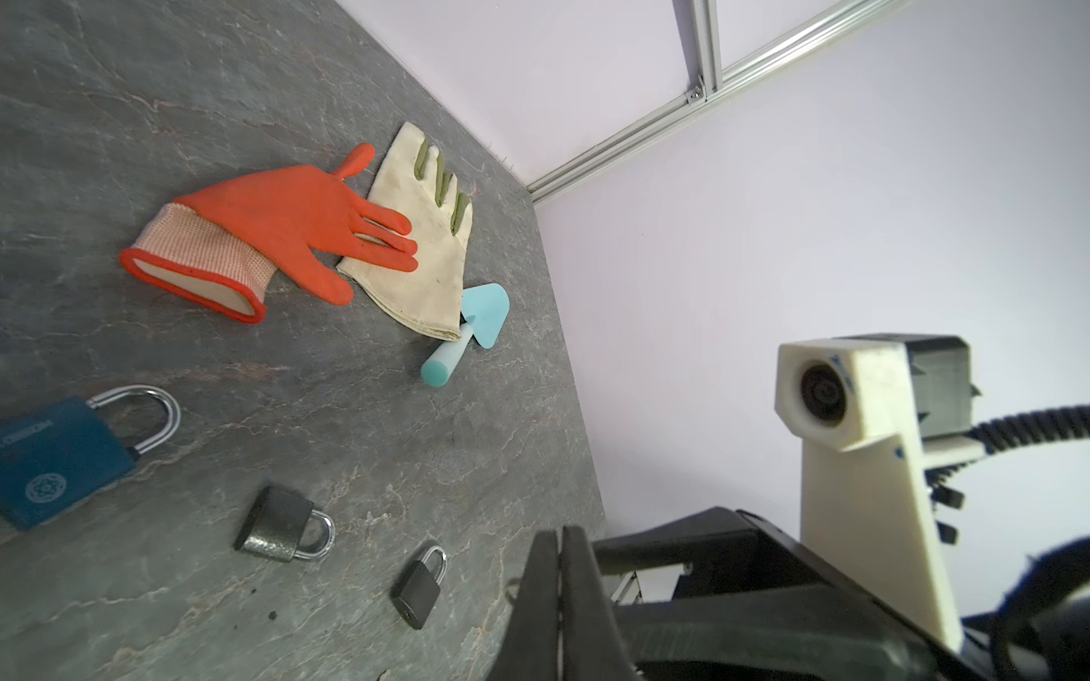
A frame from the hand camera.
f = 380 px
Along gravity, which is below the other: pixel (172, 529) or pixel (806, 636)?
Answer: Pixel (172, 529) is lower.
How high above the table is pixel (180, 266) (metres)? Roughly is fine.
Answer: Its height is 0.02 metres.
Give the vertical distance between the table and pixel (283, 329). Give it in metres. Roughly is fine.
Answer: Its height is 0.00 metres.
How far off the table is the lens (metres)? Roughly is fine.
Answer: It's 0.26 metres up.
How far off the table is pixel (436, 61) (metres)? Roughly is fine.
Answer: Its height is 0.02 metres.
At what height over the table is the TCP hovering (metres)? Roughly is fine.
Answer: The drop is 0.21 metres.
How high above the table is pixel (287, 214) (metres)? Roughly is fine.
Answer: It's 0.03 metres up.
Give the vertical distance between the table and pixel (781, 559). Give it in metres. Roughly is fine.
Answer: It's 0.26 metres up.
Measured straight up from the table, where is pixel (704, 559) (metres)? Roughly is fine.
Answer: It's 0.23 metres up.
